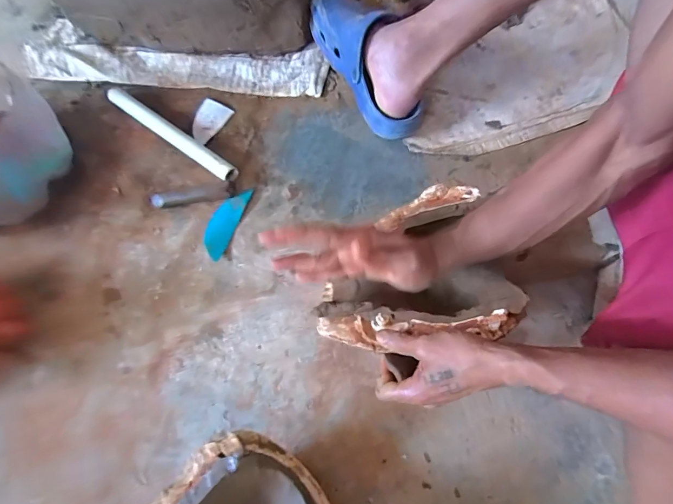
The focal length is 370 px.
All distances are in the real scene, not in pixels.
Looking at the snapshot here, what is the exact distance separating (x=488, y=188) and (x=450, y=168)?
65 millimetres

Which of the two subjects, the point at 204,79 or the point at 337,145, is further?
the point at 204,79

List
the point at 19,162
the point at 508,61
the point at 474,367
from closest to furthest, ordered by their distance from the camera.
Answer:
the point at 474,367, the point at 19,162, the point at 508,61

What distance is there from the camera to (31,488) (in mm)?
451

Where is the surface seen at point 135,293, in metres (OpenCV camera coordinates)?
(-0.273, 0.058, 0.535)

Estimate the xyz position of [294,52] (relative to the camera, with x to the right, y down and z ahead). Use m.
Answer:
(-0.069, -0.344, 0.675)

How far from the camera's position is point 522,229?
369 mm

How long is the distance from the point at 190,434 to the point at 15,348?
241mm

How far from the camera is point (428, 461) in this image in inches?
16.25

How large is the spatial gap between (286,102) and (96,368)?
1.559 ft

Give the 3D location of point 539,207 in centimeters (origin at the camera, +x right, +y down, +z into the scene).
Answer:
(20.4, -4.5, 36.0)

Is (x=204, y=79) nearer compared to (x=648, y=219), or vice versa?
(x=648, y=219)

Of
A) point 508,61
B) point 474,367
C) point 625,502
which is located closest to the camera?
point 474,367

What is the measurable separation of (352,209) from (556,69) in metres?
0.418

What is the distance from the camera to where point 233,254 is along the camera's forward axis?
0.540m

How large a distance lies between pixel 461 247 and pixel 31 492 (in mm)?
564

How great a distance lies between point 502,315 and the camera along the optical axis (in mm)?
372

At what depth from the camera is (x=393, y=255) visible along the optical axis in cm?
34.6

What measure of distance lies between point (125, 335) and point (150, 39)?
0.500 m

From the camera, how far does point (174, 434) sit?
0.454 metres

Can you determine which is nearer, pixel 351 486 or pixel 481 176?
pixel 351 486

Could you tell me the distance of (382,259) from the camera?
0.342 metres

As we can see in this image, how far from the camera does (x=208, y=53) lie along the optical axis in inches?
26.68
